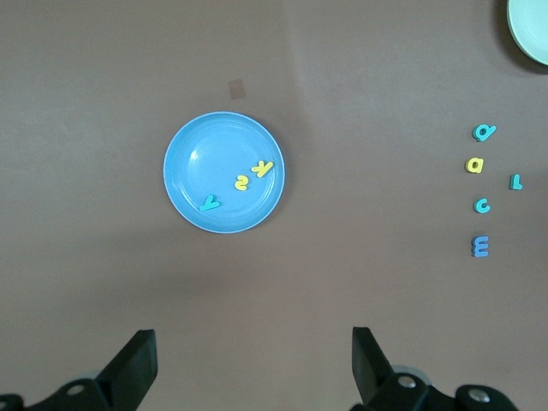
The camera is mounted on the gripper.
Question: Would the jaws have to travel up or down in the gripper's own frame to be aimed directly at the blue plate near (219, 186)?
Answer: Move the gripper up.

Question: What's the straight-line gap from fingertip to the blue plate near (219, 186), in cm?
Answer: My estimate: 42.0 cm.

